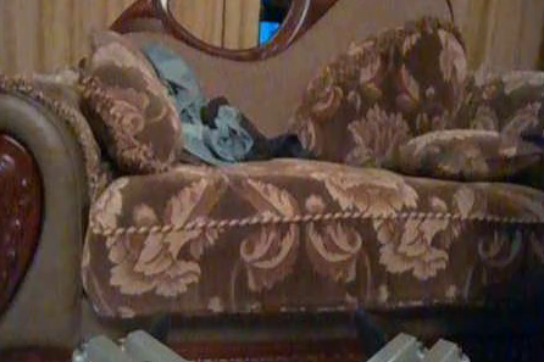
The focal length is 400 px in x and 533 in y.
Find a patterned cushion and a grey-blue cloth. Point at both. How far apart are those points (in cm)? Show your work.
Patterned cushion: at (394, 88), depth: about 156.7 cm
Grey-blue cloth: at (227, 143), depth: about 139.0 cm
Gap across the image: about 67.8 cm
Depth gap = 156.7 - 139.0 = 17.7 cm
Total distance = sqrt(gap across the image^2 + depth gap^2) = sqrt(67.8^2 + 17.7^2) = 70.1 cm
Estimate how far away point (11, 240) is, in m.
0.84
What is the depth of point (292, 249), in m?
0.89
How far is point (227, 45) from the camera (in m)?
2.22
